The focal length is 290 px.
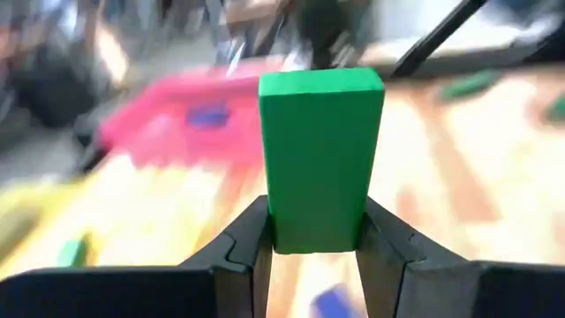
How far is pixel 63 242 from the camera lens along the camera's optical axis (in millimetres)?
338

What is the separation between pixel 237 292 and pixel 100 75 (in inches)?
167.51

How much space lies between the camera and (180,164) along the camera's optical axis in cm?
42.6

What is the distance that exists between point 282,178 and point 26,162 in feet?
11.55

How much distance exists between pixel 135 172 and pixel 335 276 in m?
0.34

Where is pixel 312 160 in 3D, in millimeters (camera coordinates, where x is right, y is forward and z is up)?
(7, 76, 0)

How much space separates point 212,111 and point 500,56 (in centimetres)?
48.8

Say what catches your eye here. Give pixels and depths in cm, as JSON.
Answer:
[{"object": "green block", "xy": [320, 159], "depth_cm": 7.6}]

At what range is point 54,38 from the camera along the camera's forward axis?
3.08m

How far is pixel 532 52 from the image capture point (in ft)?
1.44

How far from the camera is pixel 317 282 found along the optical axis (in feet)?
0.80

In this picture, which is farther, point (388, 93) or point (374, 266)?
point (388, 93)

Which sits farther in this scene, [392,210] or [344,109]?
[392,210]

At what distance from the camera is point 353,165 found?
0.254ft

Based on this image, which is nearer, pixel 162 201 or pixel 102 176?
pixel 162 201

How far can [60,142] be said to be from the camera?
112.29 inches

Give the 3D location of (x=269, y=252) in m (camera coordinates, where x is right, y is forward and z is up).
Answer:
(-0.005, 0.093, -0.029)

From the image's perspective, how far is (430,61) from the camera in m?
0.49
